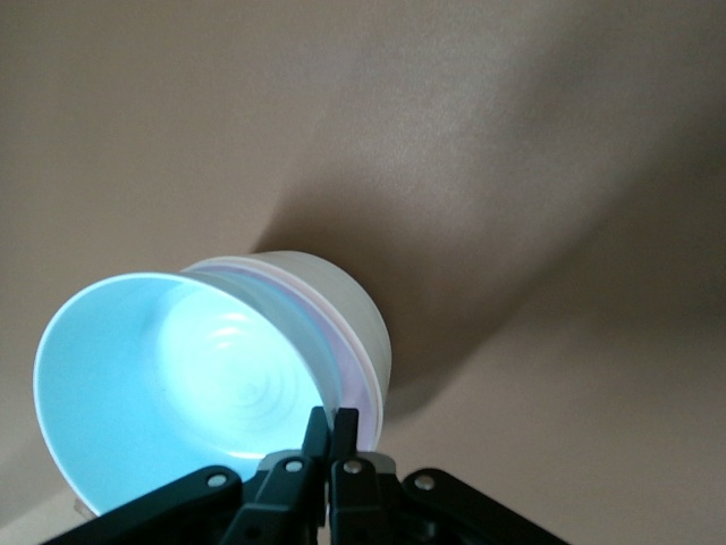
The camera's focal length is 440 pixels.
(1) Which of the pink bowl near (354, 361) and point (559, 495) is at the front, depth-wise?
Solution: The pink bowl near (354, 361).
